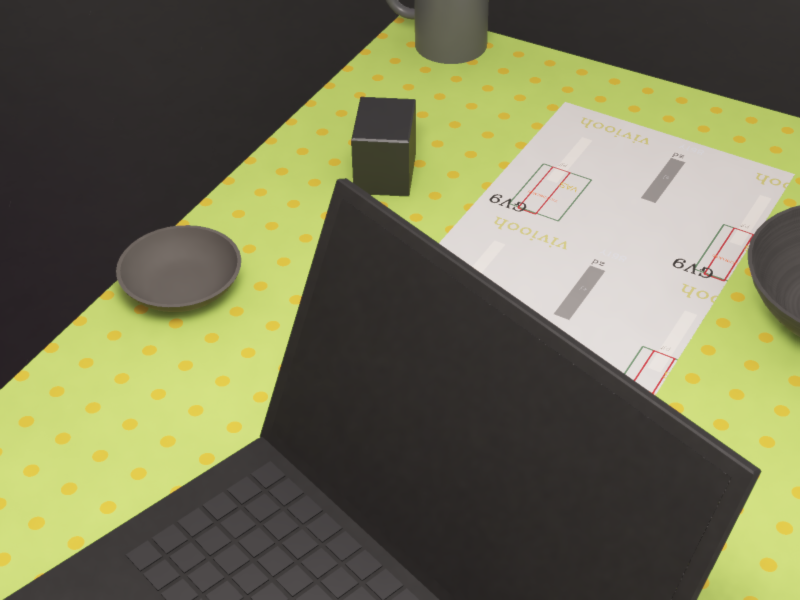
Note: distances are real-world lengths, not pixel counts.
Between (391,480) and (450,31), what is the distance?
1.773 ft

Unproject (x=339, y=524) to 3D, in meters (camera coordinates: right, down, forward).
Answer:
(-0.038, 0.140, 0.831)

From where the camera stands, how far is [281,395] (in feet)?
2.84

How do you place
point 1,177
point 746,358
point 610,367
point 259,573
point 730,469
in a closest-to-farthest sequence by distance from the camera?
point 730,469, point 610,367, point 259,573, point 746,358, point 1,177

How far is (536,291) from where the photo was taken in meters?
1.00

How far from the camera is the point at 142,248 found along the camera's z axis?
102.1 cm

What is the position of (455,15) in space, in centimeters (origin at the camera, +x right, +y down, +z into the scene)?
(5.0, -25.5, 120.1)

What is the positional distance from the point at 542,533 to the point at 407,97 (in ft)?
1.85

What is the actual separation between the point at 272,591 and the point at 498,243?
366 mm

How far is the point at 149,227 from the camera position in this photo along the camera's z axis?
2553 millimetres

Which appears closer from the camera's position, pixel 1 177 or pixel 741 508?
pixel 741 508

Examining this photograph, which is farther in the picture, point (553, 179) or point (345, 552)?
point (553, 179)

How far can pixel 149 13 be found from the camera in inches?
123.36

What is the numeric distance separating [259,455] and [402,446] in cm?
12.3

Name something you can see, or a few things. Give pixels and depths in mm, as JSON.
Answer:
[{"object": "block", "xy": [384, 145], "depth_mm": 1057}]

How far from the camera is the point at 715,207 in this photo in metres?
1.07

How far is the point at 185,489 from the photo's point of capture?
33.61 inches

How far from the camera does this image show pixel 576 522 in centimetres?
71.1
